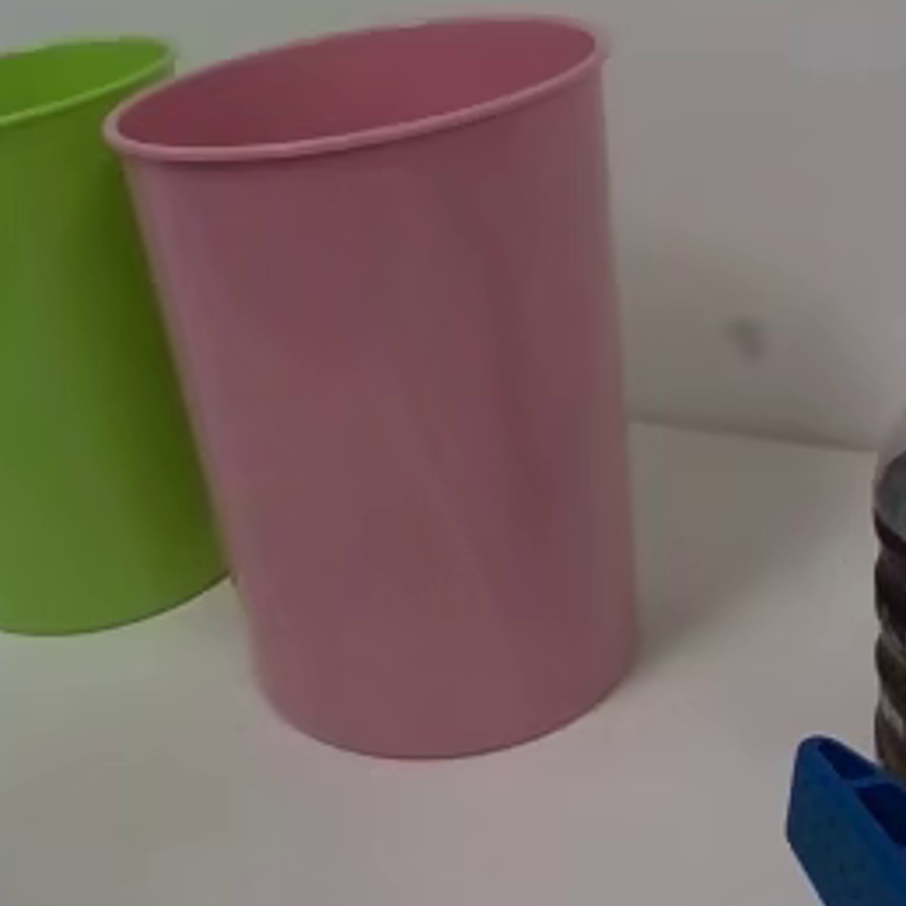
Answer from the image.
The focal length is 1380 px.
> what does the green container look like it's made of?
it looks like smooth plastic.
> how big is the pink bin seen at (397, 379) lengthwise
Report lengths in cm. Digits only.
26.7
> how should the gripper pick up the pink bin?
pinch its rim with one finger inside and one outside, then lift gently so it doesn't tip.
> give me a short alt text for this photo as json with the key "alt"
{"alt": "a pink bin and a green bin on a white surface, with part of a dark bottle-like object and a blue gripper finger at the right edge"}
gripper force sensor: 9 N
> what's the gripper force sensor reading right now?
the gripper force sensor reads 9 N.
